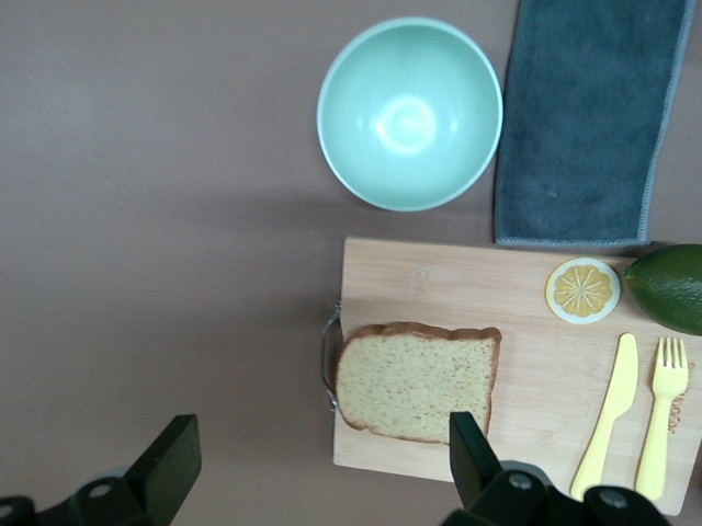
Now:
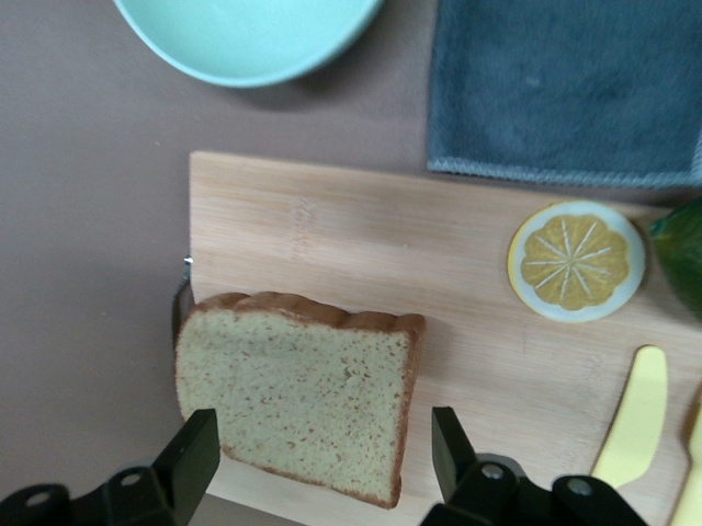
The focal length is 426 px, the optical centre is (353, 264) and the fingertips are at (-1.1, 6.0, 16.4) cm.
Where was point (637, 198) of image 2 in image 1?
[612, 253]
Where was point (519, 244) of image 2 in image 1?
[552, 283]
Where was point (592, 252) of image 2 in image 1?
[592, 284]
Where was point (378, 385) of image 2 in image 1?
[475, 372]
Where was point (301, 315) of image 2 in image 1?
[427, 334]
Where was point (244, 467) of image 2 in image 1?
[381, 440]
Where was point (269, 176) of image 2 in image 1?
[398, 252]
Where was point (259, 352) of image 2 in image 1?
[398, 360]
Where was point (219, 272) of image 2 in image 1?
[361, 312]
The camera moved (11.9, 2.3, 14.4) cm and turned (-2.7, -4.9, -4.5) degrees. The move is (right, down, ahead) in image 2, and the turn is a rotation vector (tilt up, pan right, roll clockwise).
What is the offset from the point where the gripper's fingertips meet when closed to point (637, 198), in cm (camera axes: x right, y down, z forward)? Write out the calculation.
Match in image 1: (612, 253)
Lens distortion: small
Without the rotation = (612, 253) rotated by (2.7, 4.9, 4.5) degrees = (666, 255)
Parallax in y = 255 - 198 = 57 px
Pixels from centre = 255 - 264 = -9 px
Depth = (focal length · move down - pixels from centre · move ahead) / parallax = (426 · 2.3 - (-9) · 14.4) / 57 = (979.8 - (-129.6)) / 57 = 1109.4 / 57 = 19.5 cm
Right of the camera ≈ 13.2 cm
Down from the camera ≈ -3.1 cm
Offset = (right, down, depth) - fingertips = (13.2, -3.1, 19.5) - (-1.1, 6.0, 16.4) = (14.3, -9.1, 3.1) cm
If I closed now, would that point be between the fingertips? no
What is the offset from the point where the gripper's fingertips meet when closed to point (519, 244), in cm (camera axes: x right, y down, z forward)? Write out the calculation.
Match in image 1: (552, 283)
Lens distortion: small
Without the rotation = (552, 283) rotated by (2.7, 4.9, 4.5) degrees = (596, 281)
Parallax in x = 596 - 519 = 77 px
Pixels from centre = 596 - 353 = 243 px
Depth = (focal length · move right - pixels from centre · move ahead) / parallax = (426 · 11.9 - 243 · 14.4) / 77 = (5069.4 - 3499.2) / 77 = 1570.2 / 77 = 20.4 cm
Right of the camera = (x - centre x) · depth / focal length = (519 - 353) · 20.4 / 426 = 7.9 cm
Down from the camera = (y - centre y) · depth / focal length = (244 - 264) · 20.4 / 426 = -1.0 cm
Offset = (right, down, depth) - fingertips = (7.9, -1.0, 20.4) - (-1.1, 6.0, 16.4) = (9.0, -7.0, 4.0) cm
If I closed now, would that point be between the fingertips? no
